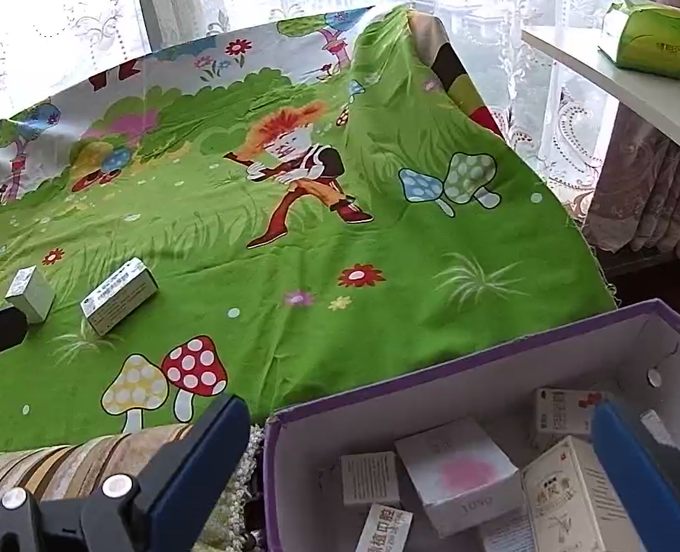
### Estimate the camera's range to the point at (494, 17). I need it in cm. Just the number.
62.2

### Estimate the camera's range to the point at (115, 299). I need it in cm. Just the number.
34.1

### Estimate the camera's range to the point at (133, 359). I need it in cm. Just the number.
32.0

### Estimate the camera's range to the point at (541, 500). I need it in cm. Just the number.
23.6

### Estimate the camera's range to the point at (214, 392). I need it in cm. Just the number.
28.7

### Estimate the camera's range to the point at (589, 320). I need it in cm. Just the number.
25.8

